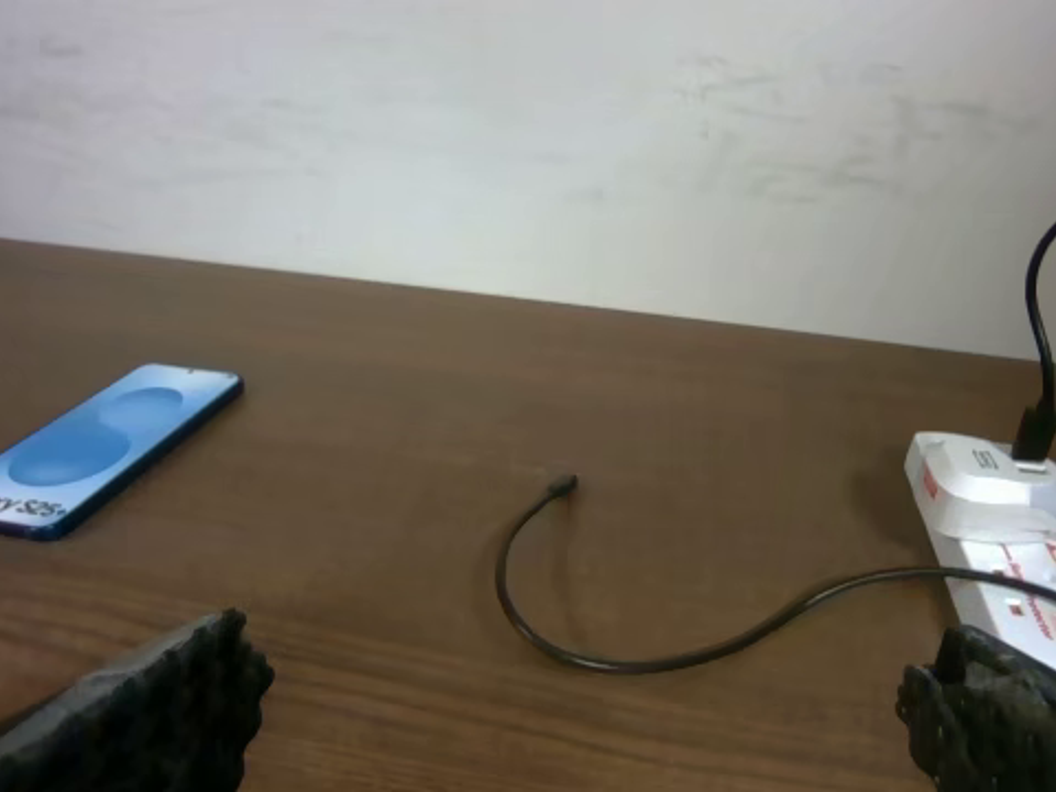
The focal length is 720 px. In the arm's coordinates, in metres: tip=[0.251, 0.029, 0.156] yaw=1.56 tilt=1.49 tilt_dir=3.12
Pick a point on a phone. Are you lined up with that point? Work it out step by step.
Phone: at (27, 496)
Going straight down, the gripper lands: below the image
Gap right in the image ≈ -0.273 m
Gap up in the image ≈ 0.213 m
Image right, in the arm's axes = (cos(yaw), sin(yaw)) = (cos(1.56), sin(1.56)) = (0.011, 1.000)
Image up, in the arm's axes = (-sin(yaw), cos(yaw)) = (-1.000, 0.011)
Move = gap right × image right + gap up × image up = -0.273 × (0.011, 1.000) + 0.213 × (-1.000, 0.011) = (-0.216, -0.271) m
New position = tip + move = (0.251, 0.029) + (-0.216, -0.271) = (0.035, -0.242) m
Distance to move = √((-0.216)² + (-0.271)²) = 0.347 m
Lined up (within 0.02 m)? 0.347 ≥ 0.02, so no
